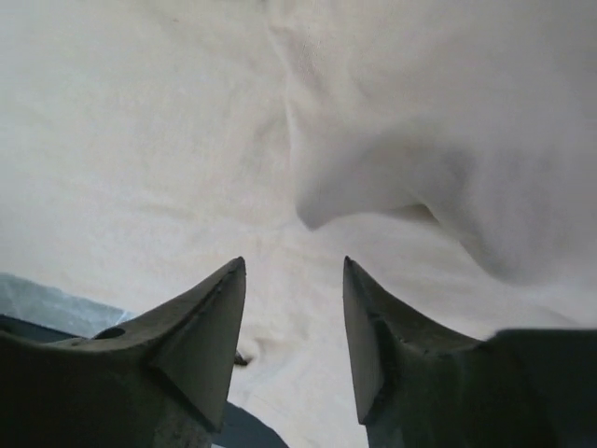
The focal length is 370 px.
Question: Need depth of the spot at pixel <302, 394> from the camera. (Unit: millimetres) Answer in a sentence.
Answer: The spot at pixel <302, 394> is at a depth of 290 millimetres.

Question: Which object lies further away from the lens, the spot at pixel <236, 429> or the spot at pixel <158, 360>? Answer in a sentence.
Answer: Of the two, the spot at pixel <236, 429> and the spot at pixel <158, 360>, the farther is the spot at pixel <236, 429>.

Question: What's the spatial distance between the spot at pixel <445, 153> and the spot at pixel <158, 360>? (Unit: millimetres) Answer in a sentence.
Answer: Going straight from the spot at pixel <445, 153> to the spot at pixel <158, 360> covers 135 millimetres.

Question: What's the range from the camera to the spot at pixel <214, 164>? (Unit: millimetres) Answer in a sentence.
Answer: The distance between the camera and the spot at pixel <214, 164> comes out to 186 millimetres.

